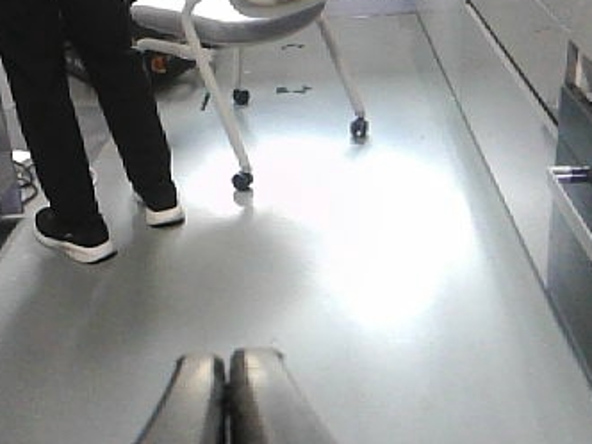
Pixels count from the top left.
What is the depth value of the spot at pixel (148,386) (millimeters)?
1639 mm from the camera.
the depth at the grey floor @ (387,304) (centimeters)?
Maybe 185.4 cm.
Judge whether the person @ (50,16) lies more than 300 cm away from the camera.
no
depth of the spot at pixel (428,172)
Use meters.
Its depth is about 2.428 m.
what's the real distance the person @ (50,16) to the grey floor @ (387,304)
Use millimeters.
Roughly 940 mm in a straight line.
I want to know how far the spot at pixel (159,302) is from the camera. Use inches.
Looks like 74.7 in.
